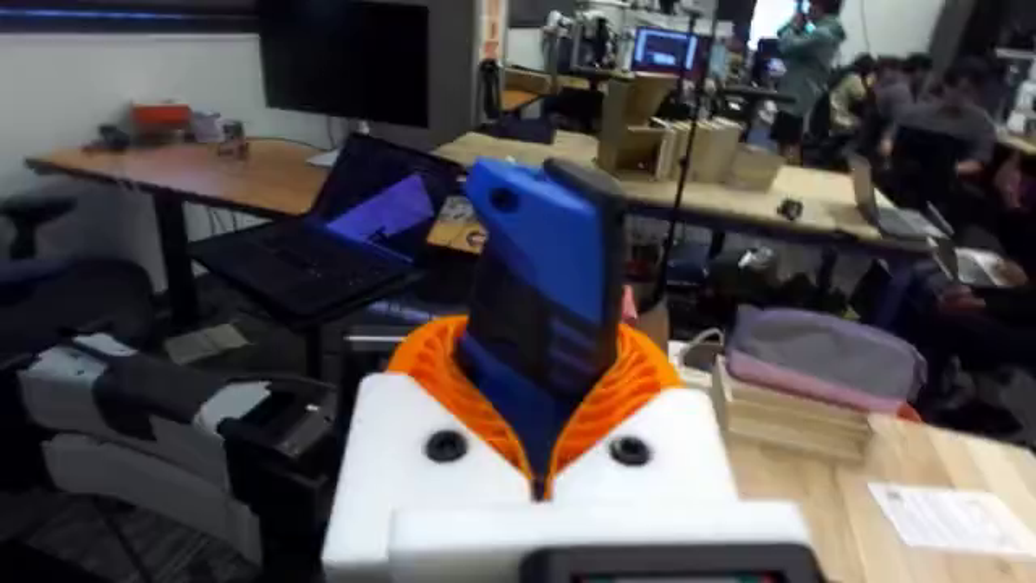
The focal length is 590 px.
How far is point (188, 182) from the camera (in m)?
1.52
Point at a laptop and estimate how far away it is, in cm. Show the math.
Location: (314, 261)
Edges: (253, 295), (447, 161)
Span in pixels = √((447 - 253)² + (295 - 161)²) = 236 px
Actual span ≈ 40.1 cm
Distance = focal length × actual span / span in pixels = 590 × 40.1 / 236 = 100.2 cm
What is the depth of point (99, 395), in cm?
39.7
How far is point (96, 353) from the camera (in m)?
0.42
